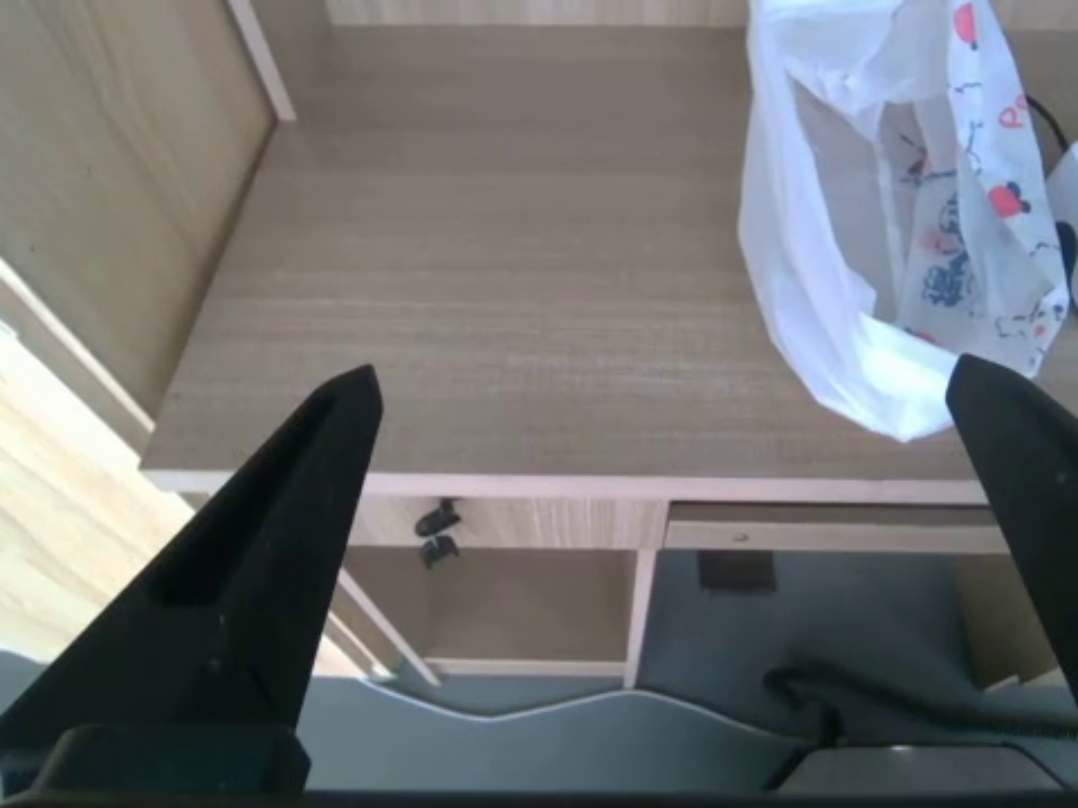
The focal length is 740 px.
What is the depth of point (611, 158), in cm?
57.0
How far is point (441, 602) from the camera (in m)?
0.976
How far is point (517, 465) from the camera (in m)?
0.420
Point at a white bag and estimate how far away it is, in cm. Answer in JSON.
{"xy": [894, 221], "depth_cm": 52.9}
